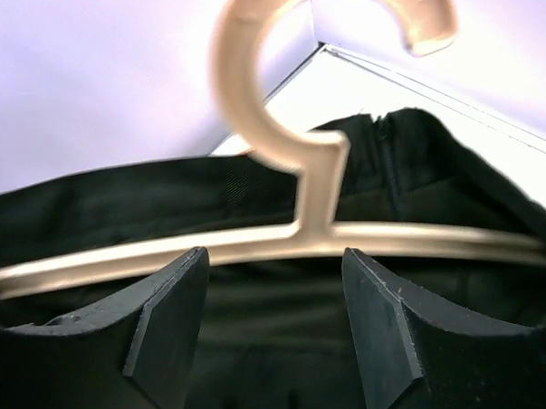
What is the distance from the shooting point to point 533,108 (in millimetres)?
610

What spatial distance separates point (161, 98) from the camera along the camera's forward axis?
678 mm

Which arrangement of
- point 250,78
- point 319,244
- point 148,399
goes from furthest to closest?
point 319,244 > point 250,78 > point 148,399

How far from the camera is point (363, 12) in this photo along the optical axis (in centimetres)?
73.2

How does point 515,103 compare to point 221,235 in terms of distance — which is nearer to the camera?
point 221,235

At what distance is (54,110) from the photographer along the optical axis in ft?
1.814

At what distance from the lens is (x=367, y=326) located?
110 millimetres

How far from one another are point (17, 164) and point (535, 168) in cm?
85.5

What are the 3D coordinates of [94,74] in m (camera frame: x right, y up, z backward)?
(-0.284, 0.207, -0.565)

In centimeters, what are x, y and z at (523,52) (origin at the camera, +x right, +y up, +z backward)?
(39.6, 24.1, -55.3)

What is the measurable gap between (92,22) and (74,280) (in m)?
0.496

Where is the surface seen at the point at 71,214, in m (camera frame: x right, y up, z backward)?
(-0.104, -0.005, -0.183)

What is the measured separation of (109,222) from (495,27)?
0.644 m

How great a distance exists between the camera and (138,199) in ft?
0.615

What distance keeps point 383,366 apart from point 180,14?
2.187ft

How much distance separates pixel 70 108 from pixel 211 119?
0.303 m

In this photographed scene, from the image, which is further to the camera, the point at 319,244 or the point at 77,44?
the point at 77,44

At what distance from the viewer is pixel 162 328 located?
9.3 centimetres

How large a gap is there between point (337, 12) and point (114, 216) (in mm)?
775

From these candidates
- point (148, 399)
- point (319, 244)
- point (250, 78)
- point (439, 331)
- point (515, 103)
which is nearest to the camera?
point (439, 331)

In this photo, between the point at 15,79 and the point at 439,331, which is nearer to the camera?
the point at 439,331

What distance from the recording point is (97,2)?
51.1 centimetres

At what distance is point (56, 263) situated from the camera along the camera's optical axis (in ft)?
0.550
